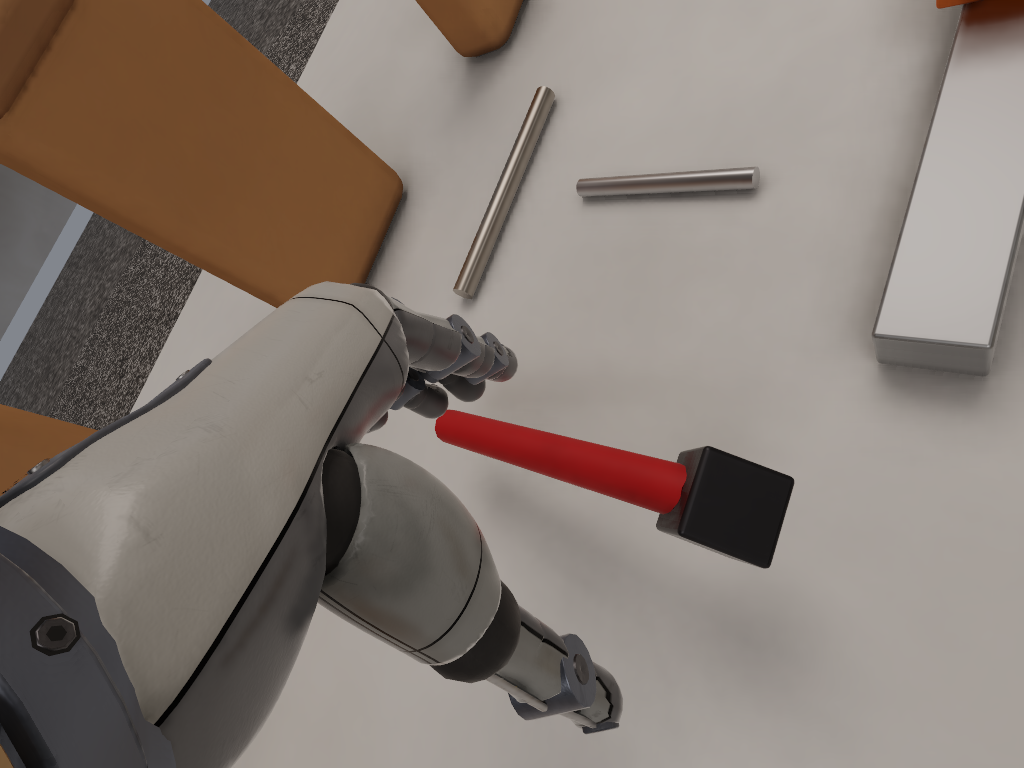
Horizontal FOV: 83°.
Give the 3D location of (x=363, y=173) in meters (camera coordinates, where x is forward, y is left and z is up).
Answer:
(0.496, 0.128, 0.181)

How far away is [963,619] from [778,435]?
0.096m

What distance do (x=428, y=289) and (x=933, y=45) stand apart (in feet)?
1.143

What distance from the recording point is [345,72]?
2.382ft

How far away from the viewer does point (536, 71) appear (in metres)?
0.494

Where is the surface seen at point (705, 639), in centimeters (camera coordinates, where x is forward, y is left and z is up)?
(26.1, -8.8, -11.6)

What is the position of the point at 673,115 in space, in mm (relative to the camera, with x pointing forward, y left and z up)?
(386, -108, 180)

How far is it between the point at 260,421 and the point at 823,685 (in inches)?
9.67

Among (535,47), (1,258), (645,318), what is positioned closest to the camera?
(645,318)

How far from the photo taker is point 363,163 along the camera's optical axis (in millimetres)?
494

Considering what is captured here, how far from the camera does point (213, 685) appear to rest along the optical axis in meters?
0.067

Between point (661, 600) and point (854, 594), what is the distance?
0.082m

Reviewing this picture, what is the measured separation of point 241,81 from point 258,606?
447 millimetres

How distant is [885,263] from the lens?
10.84 inches

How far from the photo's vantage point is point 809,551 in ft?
0.821

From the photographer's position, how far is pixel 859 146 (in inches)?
11.97

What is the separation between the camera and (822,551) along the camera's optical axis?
0.248 m

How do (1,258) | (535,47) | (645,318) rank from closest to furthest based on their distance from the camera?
(645,318), (535,47), (1,258)

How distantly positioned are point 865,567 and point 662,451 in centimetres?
10.3

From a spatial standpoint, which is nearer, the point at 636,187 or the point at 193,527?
the point at 193,527

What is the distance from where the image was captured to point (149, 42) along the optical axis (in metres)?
0.366

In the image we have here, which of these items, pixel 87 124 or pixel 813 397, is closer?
pixel 813 397

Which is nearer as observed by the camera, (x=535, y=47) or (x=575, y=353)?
(x=575, y=353)
